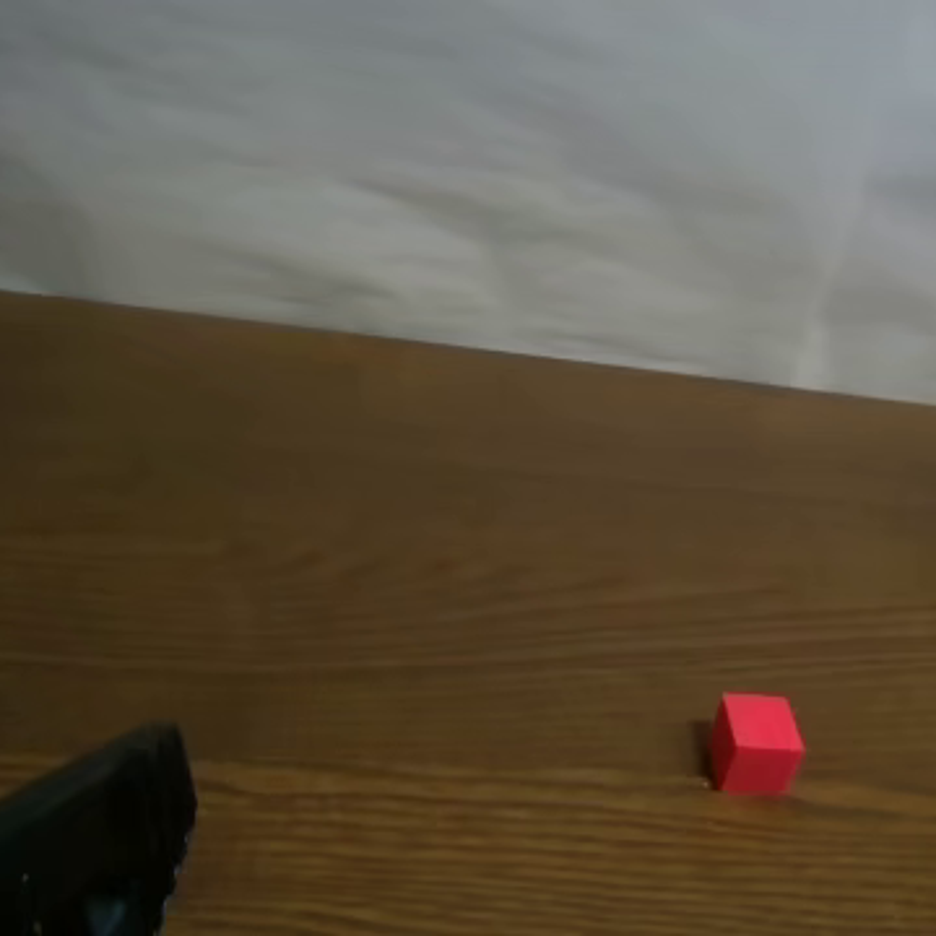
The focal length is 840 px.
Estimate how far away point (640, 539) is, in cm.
45.4
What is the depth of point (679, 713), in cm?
34.7
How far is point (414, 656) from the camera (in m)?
0.350
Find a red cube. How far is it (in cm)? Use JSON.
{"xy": [755, 737], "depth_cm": 30.8}
